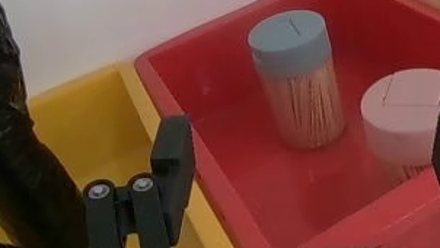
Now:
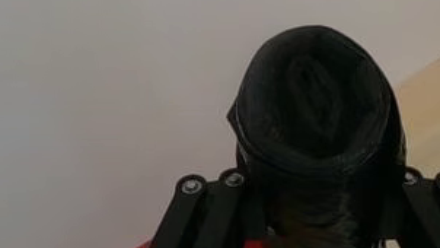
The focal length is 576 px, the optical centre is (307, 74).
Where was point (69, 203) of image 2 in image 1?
out of view
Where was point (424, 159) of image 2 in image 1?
out of view
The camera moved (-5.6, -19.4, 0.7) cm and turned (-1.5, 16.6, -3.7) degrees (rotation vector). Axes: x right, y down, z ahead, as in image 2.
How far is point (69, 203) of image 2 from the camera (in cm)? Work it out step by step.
In image 1: out of view, so can't triangulate
Depth by eye ~ 34.7 cm
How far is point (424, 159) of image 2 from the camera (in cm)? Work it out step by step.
In image 1: out of view, so can't triangulate
Depth by eye ~ 58.6 cm
